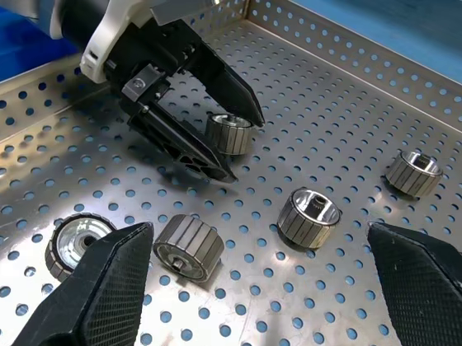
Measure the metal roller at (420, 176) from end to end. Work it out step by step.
Physical size: about 3.6 cm
Edge pixels: (394, 161), (435, 186)
Size in pixels = sqrt((435 - 394)^2 + (186 - 161)^2) = 48 px
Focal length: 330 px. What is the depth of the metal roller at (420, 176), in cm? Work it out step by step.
Depth = focal length * physical size / size in pixels = 330 * 3.6 / 48 = 24.8 cm
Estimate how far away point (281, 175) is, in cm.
25.7
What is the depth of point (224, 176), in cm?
22.3
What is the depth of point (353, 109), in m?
0.325
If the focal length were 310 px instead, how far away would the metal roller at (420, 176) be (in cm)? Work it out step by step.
Depth = focal length * physical size / size in pixels = 310 * 3.6 / 48 = 23.2 cm
